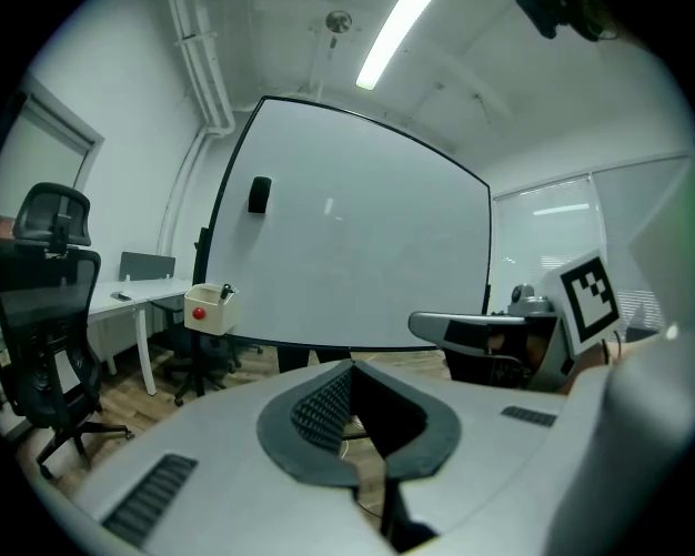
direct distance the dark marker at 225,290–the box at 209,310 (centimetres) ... 7.2
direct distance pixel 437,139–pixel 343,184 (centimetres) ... 302.5
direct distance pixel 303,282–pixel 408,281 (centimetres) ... 36.2
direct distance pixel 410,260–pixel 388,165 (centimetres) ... 36.5
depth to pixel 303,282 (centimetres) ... 49.6
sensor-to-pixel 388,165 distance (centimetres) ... 55.0
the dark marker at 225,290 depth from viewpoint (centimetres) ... 34.7
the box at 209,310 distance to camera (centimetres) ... 34.2
